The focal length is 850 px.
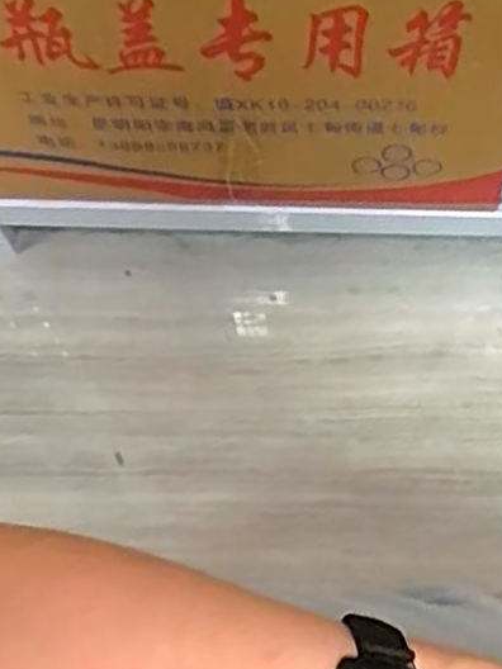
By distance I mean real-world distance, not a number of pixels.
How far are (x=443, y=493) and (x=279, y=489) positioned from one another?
0.188 meters

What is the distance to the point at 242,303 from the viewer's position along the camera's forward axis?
1076 mm

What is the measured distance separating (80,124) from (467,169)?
0.397 metres

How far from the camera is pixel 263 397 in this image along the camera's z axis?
1025 millimetres

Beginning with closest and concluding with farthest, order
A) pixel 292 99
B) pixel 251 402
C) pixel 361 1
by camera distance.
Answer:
pixel 361 1 < pixel 292 99 < pixel 251 402

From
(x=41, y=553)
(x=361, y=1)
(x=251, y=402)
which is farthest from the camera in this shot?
(x=251, y=402)

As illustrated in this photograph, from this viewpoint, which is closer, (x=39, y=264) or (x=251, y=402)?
(x=251, y=402)

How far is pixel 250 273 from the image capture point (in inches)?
43.15

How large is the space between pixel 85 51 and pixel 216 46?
0.376ft

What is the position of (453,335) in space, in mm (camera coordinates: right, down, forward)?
(254, 0, 1061)

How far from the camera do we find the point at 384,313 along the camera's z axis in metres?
1.066

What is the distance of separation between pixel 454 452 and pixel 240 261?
1.171 feet

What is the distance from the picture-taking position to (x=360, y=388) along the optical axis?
103.7 cm

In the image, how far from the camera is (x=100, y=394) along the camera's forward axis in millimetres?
1052

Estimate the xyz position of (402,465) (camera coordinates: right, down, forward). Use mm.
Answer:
(178, 152, 1003)

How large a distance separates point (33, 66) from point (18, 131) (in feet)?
0.361

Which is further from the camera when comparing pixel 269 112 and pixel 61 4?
pixel 269 112

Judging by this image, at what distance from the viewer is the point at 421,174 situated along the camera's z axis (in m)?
0.884

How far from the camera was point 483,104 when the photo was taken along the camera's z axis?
0.775 meters

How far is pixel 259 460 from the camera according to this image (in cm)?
101.2

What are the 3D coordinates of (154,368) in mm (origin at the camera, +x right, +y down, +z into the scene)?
(-118, 40, 1057)

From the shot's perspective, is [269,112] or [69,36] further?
[269,112]

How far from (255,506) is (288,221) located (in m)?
0.335
